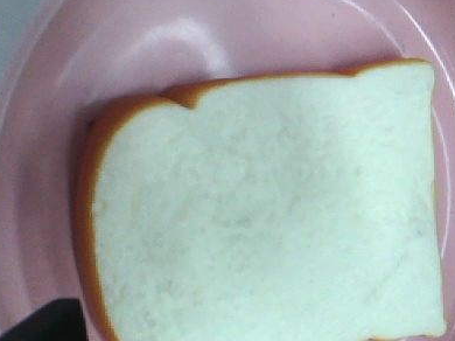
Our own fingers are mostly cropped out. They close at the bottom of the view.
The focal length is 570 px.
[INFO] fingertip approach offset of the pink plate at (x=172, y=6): 8.6 cm
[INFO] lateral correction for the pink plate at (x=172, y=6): left
